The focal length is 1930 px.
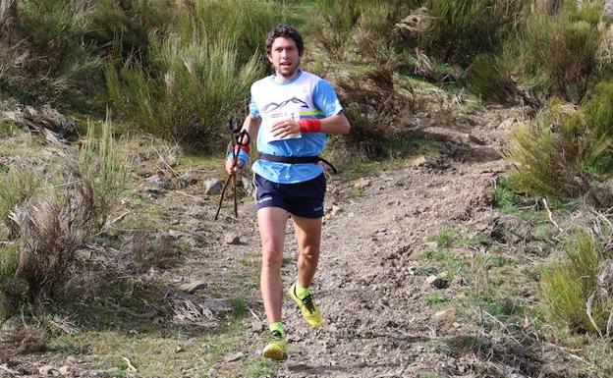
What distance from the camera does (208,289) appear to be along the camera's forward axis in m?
11.2

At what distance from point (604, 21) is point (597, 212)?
6.05 m

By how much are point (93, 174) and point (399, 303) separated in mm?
2058

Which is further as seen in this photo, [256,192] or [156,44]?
[156,44]

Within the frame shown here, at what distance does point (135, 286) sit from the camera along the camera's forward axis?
425 inches

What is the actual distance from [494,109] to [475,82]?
2.19ft

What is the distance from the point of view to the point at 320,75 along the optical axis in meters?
17.5

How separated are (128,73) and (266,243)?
7.66 meters

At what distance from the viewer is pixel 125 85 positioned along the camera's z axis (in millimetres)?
16971

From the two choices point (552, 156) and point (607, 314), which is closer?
point (607, 314)

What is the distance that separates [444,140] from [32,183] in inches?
228

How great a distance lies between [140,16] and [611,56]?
16.0ft

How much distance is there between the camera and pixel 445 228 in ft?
40.9

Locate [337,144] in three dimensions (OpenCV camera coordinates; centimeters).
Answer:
(26, -37, 1612)

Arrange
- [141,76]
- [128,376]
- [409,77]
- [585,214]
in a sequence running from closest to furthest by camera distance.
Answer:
[128,376] < [585,214] < [141,76] < [409,77]

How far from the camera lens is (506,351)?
387 inches

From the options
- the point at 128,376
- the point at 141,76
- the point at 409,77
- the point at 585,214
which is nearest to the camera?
the point at 128,376

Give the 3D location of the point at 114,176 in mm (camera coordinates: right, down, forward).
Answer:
(-1160, -77, 11669)

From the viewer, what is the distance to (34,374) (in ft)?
29.3

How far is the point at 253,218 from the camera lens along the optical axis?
13.9m

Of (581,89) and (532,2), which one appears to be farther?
(532,2)

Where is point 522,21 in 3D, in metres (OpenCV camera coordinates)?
(2.25, -1.76, 20.19)

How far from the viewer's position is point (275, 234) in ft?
29.5
